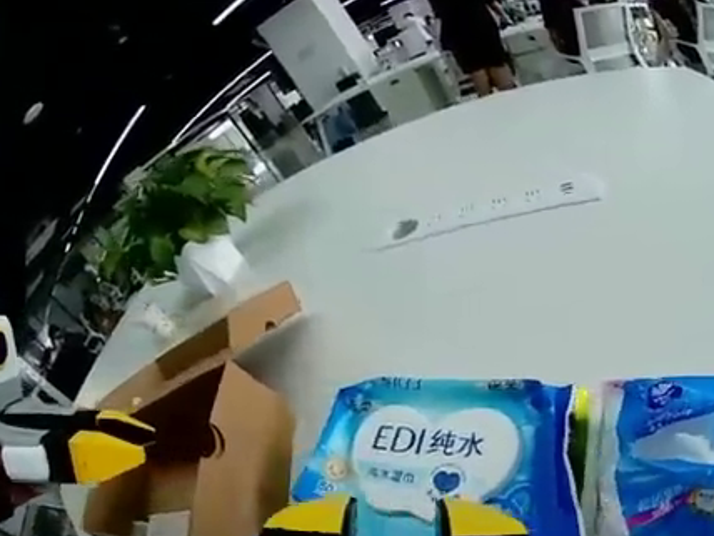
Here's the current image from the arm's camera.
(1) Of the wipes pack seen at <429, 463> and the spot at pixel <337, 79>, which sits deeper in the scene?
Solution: spot at pixel <337, 79>
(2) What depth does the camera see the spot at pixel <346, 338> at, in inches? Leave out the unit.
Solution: 14.3
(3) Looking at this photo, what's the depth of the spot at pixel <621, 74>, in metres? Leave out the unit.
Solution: 0.575
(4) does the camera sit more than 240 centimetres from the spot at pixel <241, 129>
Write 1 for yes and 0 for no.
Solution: 1
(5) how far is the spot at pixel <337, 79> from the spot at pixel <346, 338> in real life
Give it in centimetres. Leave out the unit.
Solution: 543.1
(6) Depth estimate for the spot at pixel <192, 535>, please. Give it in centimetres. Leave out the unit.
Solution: 15.4
